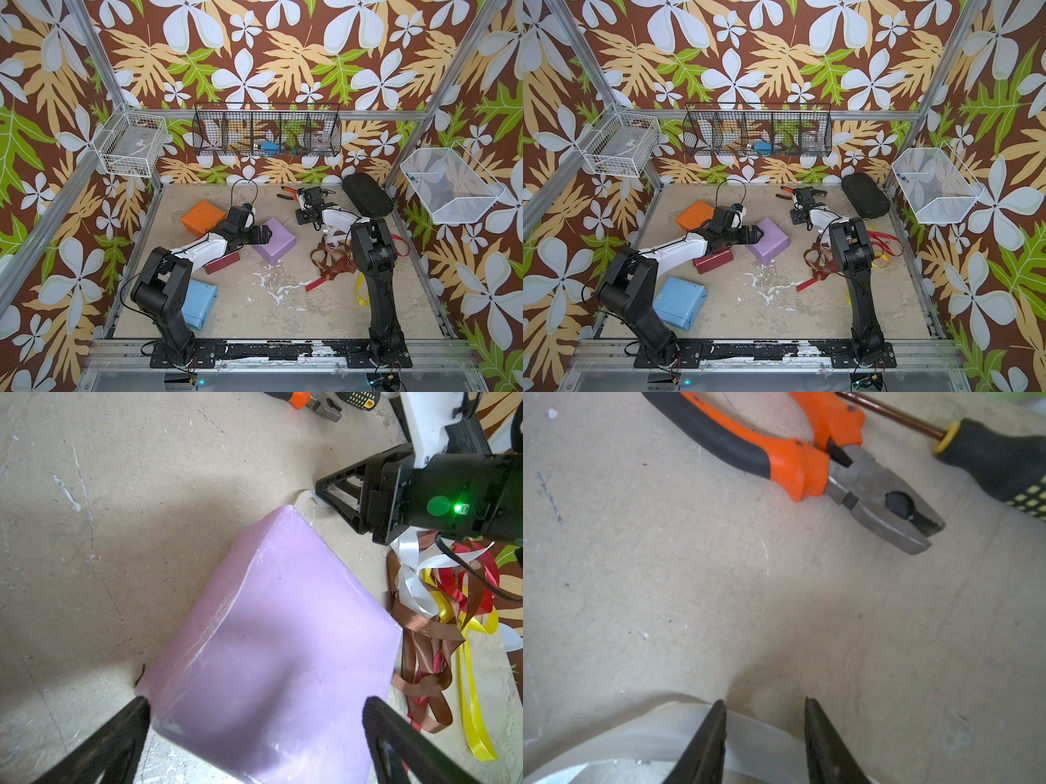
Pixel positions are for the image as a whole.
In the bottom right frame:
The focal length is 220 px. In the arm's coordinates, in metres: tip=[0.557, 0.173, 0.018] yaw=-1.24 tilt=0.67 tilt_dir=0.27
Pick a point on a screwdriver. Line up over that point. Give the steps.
Screwdriver: at (1013, 460)
Going straight down, the gripper lands at: (766, 710)
Error right in the picture ≈ 0.115 m
Error up in the picture ≈ 0.106 m
Picture right, in the arm's axes = (cos(yaw), sin(yaw)) = (cos(-1.24), sin(-1.24)) = (0.325, -0.946)
Picture up, in the arm's axes = (-sin(yaw), cos(yaw)) = (0.946, 0.325)
Move = error right × picture right + error up × picture up = 0.115 × (0.325, -0.946) + 0.106 × (0.946, 0.325) = (0.138, -0.074) m
Goal = tip + move = (0.557, 0.173) + (0.138, -0.074) = (0.695, 0.099) m
Length of the move = √(0.138² + (-0.074)²) = 0.157 m
Lined up to begin with (within 0.02 m)? 0.157 ≥ 0.02, so no
